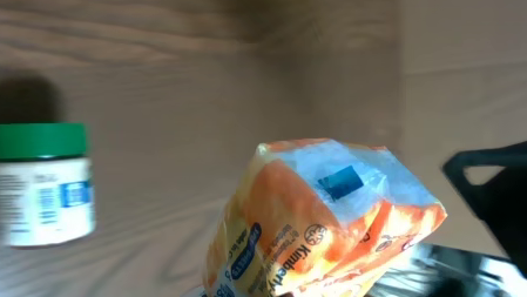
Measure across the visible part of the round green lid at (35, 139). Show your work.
Actual span: about 2.2 cm
Opposite edges: (35, 124), (36, 158)
Span in the image = sqrt((36 - 35)^2 + (158 - 124)^2) = 34 px
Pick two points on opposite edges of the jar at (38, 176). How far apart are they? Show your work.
Actual span: about 8.0 cm
Opposite edges: (35, 124), (43, 244)
Span in the image = sqrt((43 - 35)^2 + (244 - 124)^2) = 120 px
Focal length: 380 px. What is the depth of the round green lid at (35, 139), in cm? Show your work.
Distance from the camera = focal length * actual span / span in the image = 380 * 2.2 / 34 = 24.6 cm
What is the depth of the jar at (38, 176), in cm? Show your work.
Distance from the camera = focal length * actual span / span in the image = 380 * 8.0 / 120 = 25.3 cm
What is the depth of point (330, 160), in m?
0.08
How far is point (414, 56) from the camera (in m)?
0.83
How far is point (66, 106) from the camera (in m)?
0.32
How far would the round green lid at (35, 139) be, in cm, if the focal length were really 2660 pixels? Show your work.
Distance from the camera = focal length * actual span / span in the image = 2660 * 2.2 / 34 = 172.1 cm
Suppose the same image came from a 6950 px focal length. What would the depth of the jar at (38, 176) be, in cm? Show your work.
Distance from the camera = focal length * actual span / span in the image = 6950 * 8.0 / 120 = 463.3 cm
